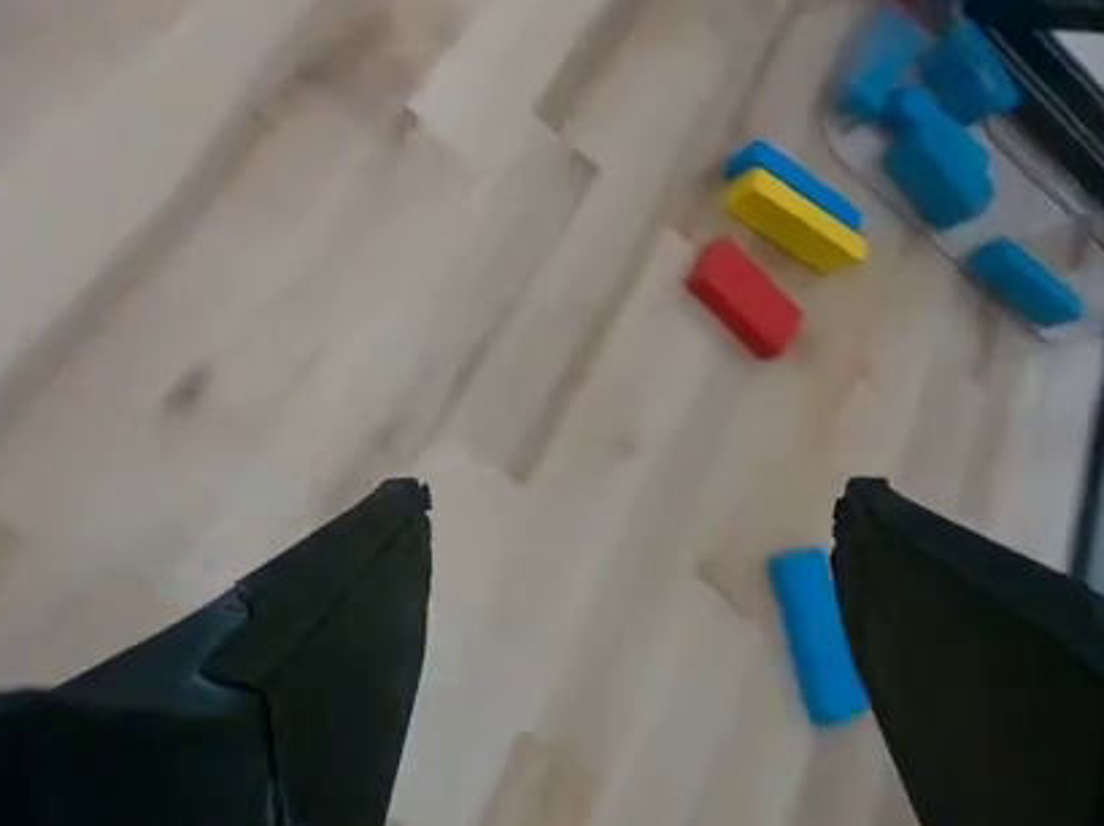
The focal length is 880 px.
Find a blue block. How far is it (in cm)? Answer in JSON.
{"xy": [803, 584], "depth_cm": 39.8}
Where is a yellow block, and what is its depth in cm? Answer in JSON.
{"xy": [767, 203], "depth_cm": 44.1}
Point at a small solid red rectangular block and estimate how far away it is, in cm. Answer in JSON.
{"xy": [730, 282], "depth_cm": 42.5}
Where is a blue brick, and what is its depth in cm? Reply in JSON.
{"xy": [1013, 273], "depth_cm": 52.5}
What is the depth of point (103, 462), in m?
0.289
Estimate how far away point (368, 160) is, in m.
0.364
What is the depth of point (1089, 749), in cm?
6.2
